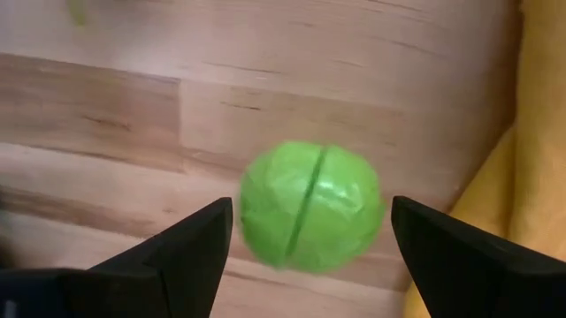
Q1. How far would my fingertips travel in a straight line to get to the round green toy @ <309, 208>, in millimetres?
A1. approximately 24 mm

